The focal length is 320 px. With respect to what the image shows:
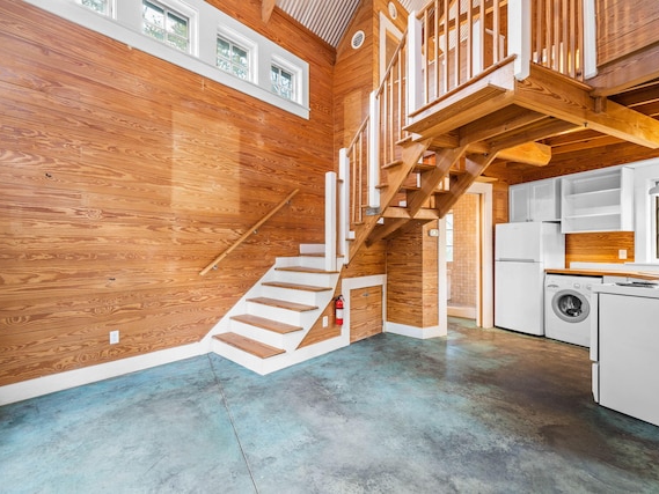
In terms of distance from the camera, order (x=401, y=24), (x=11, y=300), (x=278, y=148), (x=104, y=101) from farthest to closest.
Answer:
(x=401, y=24), (x=278, y=148), (x=104, y=101), (x=11, y=300)

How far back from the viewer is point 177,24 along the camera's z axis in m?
3.42

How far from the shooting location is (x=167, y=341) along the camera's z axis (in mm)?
3230

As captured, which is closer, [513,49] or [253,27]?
[513,49]

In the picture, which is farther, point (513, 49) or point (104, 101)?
point (104, 101)

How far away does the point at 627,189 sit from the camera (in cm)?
391

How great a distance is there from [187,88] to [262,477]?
3563 millimetres

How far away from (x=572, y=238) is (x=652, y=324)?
8.60 ft

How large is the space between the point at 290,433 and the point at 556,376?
260 centimetres

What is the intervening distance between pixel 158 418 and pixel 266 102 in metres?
3.63

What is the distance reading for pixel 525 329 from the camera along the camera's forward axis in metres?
4.47

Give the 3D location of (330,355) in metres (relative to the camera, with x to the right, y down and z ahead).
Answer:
(0.00, 1.22, 3.55)

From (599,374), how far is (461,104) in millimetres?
2308

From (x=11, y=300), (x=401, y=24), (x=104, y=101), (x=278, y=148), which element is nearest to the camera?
(x=11, y=300)

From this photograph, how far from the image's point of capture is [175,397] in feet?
8.23

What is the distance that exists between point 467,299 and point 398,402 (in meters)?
4.43

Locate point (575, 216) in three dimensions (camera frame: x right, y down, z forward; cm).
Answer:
(322, -39, 430)

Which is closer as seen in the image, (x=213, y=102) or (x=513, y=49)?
(x=513, y=49)

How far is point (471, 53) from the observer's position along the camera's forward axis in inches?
94.7

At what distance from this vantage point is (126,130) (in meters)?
2.94

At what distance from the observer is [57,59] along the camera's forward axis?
2588 millimetres

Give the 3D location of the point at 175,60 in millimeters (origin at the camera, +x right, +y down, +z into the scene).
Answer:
(-1616, -1946, 3269)

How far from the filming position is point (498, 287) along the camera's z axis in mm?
4725
